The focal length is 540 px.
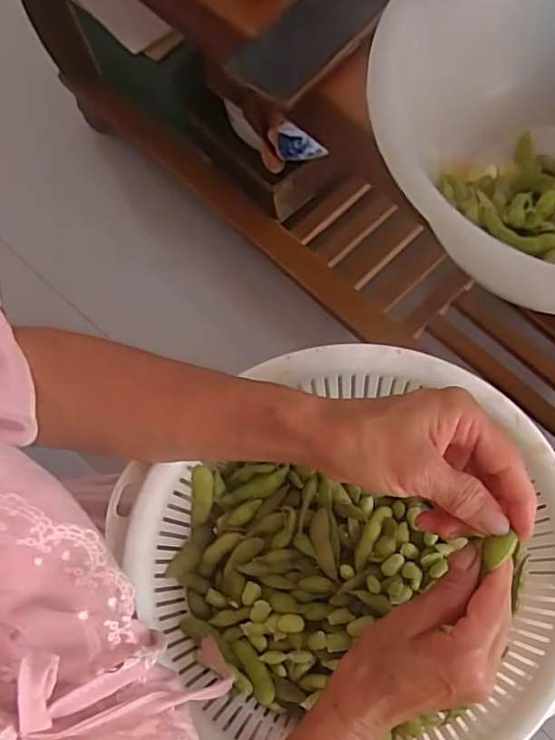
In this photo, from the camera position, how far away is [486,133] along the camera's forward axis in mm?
527

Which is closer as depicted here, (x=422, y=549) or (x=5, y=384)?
(x=5, y=384)

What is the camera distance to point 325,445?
0.858ft

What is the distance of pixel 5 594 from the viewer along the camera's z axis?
0.20 metres

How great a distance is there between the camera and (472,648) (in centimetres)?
21.8

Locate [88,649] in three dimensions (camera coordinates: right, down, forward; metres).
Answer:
(-0.073, 0.109, 0.201)

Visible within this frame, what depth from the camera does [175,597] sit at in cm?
33.2

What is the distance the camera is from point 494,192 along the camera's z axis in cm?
48.6

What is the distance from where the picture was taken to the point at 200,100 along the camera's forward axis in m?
1.01

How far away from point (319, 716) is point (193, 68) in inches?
37.09

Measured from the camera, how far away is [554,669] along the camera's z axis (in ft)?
0.86

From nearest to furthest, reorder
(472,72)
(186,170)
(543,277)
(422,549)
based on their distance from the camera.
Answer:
(422,549)
(543,277)
(472,72)
(186,170)

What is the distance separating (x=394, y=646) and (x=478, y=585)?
54 millimetres

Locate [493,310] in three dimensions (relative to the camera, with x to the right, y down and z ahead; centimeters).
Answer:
(34.7, -7.8, 88.4)

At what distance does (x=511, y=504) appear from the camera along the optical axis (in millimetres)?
249

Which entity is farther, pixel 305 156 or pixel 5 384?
pixel 305 156

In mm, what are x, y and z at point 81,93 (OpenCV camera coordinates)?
(-309, -416, 1196)

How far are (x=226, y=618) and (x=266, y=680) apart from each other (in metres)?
0.05

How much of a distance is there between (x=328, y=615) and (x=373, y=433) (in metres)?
0.13

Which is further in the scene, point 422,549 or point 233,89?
point 233,89

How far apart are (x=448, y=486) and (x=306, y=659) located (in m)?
0.16

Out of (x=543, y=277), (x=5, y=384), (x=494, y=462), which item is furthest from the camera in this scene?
(x=543, y=277)

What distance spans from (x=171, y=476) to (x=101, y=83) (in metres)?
0.98
